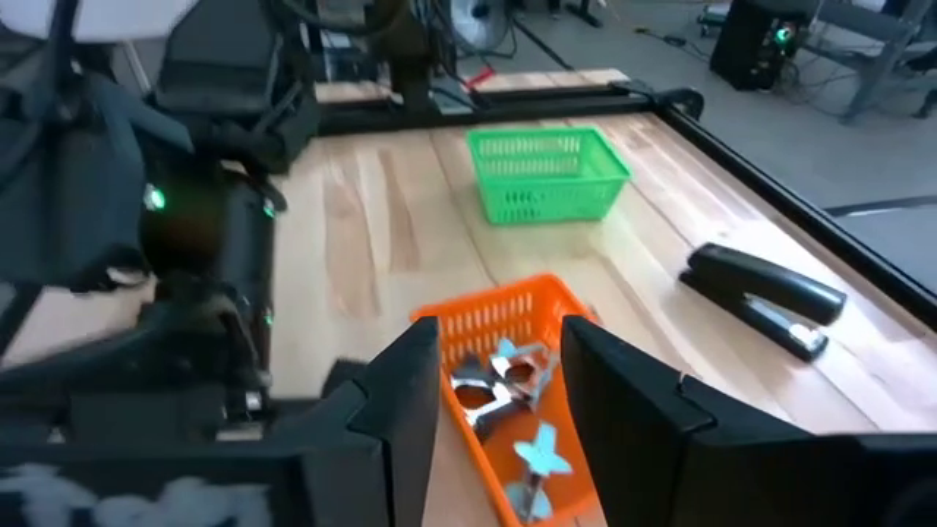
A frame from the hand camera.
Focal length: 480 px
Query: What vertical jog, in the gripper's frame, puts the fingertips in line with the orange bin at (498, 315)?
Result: Down 10.1 centimetres
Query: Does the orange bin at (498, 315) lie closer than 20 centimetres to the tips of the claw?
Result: No
